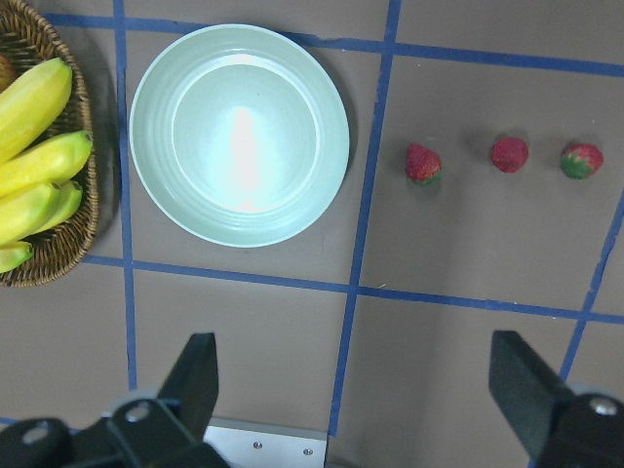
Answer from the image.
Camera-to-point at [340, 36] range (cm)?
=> Approximately 38.8 centimeters.
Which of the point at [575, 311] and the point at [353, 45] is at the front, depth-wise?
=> The point at [353, 45].
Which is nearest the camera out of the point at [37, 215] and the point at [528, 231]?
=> The point at [37, 215].
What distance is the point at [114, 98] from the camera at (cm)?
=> Approximately 42.0 centimeters.
